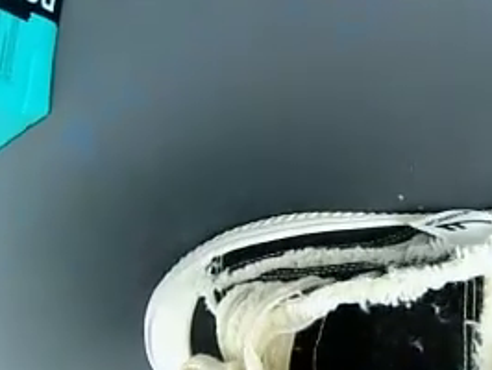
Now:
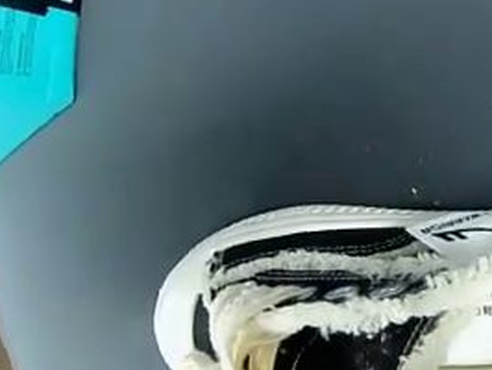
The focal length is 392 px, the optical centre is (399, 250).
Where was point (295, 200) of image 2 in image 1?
[287, 209]
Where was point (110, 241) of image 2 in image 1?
[86, 258]
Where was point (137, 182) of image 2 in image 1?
[118, 196]
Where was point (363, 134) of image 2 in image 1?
[352, 145]
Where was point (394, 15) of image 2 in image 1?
[380, 36]
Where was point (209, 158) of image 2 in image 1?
[197, 170]
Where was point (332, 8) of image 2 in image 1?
[321, 28]
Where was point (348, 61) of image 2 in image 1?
[337, 78]
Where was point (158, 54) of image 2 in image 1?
[143, 67]
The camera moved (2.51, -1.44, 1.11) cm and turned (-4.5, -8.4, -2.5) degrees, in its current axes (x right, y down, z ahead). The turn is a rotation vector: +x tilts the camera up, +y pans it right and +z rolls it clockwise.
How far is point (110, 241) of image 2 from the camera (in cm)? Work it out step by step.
Match in image 1: (86, 258)
Lens distortion: too large to triangulate
Estimated depth ~ 23.8 cm
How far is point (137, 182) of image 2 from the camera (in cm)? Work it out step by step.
Match in image 1: (118, 196)
Lens distortion: too large to triangulate
Estimated depth ~ 22.2 cm
